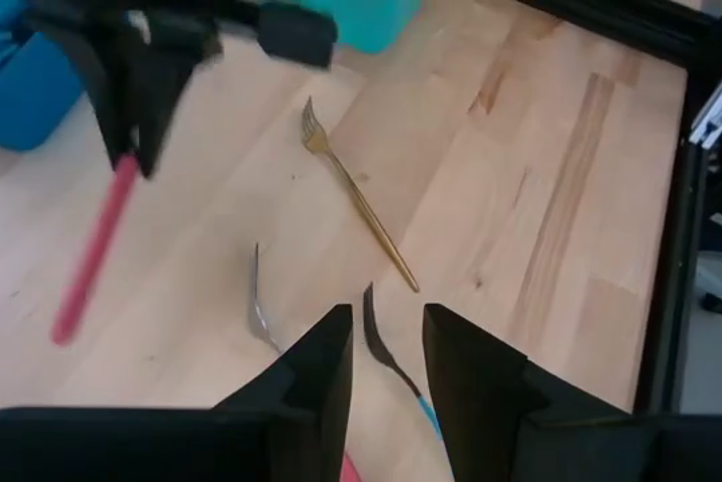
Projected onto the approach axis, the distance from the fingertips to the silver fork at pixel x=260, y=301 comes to 166 mm.
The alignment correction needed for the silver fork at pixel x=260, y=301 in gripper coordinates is 69 mm left and 81 mm down.
